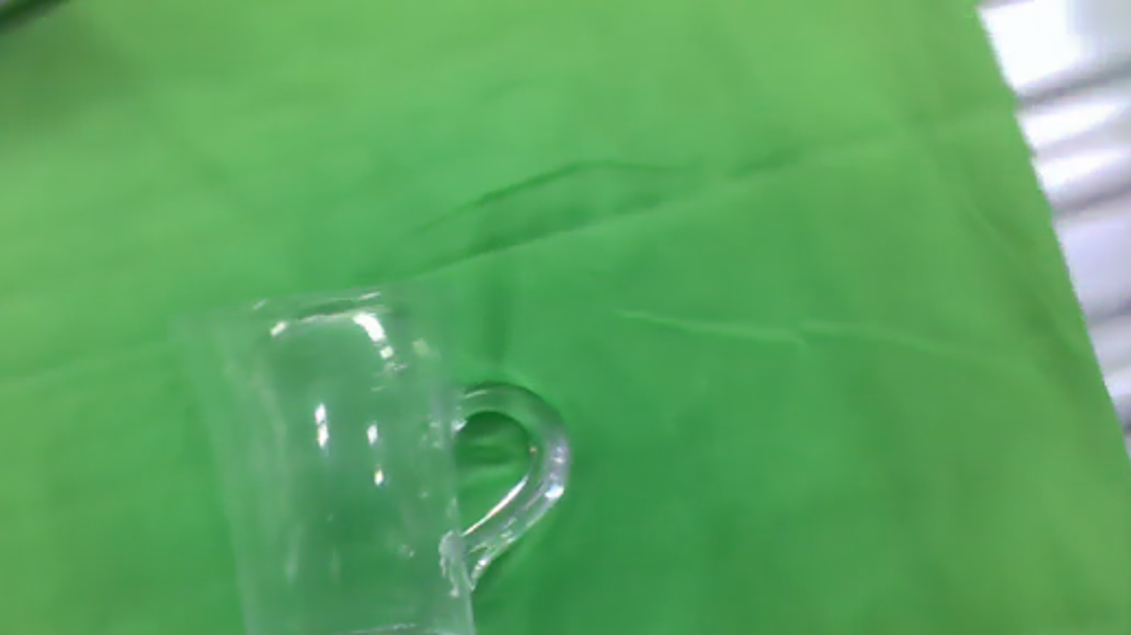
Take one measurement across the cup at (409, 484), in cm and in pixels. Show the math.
Real size ~ 12.5 cm
Edge pixels: (231, 521), (568, 452)
Size in pixels = sqrt((568 - 231)**2 + (521 - 452)**2) = 344 px
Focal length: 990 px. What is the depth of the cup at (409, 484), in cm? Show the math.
Depth = focal length * real size / size in pixels = 990 * 12.5 / 344 = 36.0 cm
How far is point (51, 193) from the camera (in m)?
0.373
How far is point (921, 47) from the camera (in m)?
0.354
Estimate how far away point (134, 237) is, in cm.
37.0
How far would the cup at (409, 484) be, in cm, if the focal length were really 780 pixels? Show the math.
Depth = focal length * real size / size in pixels = 780 * 12.5 / 344 = 28.3 cm
